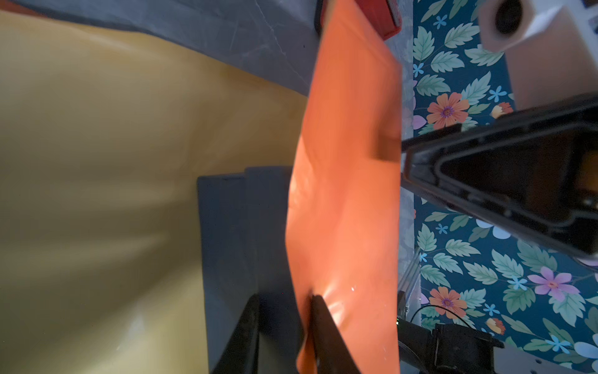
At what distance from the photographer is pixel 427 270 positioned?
642 mm

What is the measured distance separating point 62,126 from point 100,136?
12 mm

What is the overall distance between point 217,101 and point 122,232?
0.280 ft

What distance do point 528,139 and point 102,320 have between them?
0.679ft

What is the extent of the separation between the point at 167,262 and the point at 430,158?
0.147 meters

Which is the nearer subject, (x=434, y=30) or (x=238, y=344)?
(x=238, y=344)

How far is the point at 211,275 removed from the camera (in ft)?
0.397

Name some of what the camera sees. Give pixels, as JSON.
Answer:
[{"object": "navy gift box", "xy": [232, 226]}]

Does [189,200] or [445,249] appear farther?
[445,249]

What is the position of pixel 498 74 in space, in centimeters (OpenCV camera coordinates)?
(48.9, -24.8, 48.0)

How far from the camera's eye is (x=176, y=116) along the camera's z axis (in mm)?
114

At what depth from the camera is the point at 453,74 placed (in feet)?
1.742

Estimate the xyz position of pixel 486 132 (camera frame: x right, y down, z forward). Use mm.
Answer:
(94, -25, 97)

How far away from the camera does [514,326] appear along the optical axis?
53.1 centimetres

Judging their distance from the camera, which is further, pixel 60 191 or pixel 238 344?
pixel 60 191

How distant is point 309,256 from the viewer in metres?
0.082

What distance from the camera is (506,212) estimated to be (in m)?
0.099

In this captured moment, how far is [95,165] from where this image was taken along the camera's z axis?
0.297 feet
